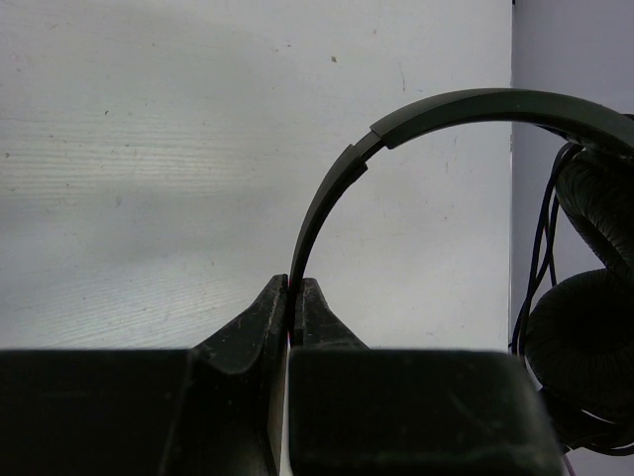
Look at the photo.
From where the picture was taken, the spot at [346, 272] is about 430 millimetres away.
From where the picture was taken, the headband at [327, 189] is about 116 millimetres away.
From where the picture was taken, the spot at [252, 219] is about 352 millimetres away.
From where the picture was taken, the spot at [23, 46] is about 240 millimetres away.
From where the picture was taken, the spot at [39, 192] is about 252 millimetres away.
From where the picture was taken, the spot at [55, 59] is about 251 millimetres away.
